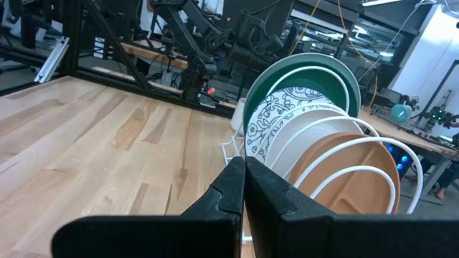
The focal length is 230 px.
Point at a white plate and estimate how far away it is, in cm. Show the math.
Location: (294, 97)
Edge pixels: (244, 142), (312, 89)
Size in pixels = √((312 - 244)² + (142 - 89)²) = 86 px
Physical size ≈ 17.0 cm
Distance = focal length · physical size / size in pixels = 230 · 17.0 / 86 = 45.5 cm
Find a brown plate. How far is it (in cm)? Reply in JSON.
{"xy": [356, 194], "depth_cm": 34.5}
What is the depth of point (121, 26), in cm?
234.1
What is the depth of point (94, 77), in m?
0.693
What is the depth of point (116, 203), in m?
0.302
